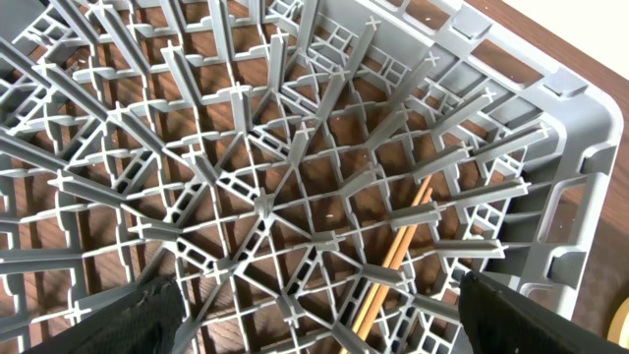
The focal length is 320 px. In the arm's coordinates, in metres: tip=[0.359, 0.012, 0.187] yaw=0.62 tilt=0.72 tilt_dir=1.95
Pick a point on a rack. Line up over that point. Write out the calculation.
Rack: pixel (550, 156)
Going straight down, the gripper lands at: (271, 267)
Offset right in the image ≈ 0.264 m
Offset up in the image ≈ 0.104 m
Image right, in the arm's axes = (cos(yaw), sin(yaw)) = (cos(0.62), sin(0.62)) = (0.814, 0.581)
Image up, in the arm's axes = (-sin(yaw), cos(yaw)) = (-0.581, 0.814)
Move = offset right * image right + offset up * image up = 0.264 * (0.814, 0.581) + 0.104 * (-0.581, 0.814) = (0.154, 0.238) m
Target = tip + move = (0.359, 0.012) + (0.154, 0.238) = (0.513, 0.250) m
Distance to move = sqrt(0.154^2 + 0.238^2) = 0.283 m
Already lined up (within 0.02 m)? 0.283 >= 0.02, so no
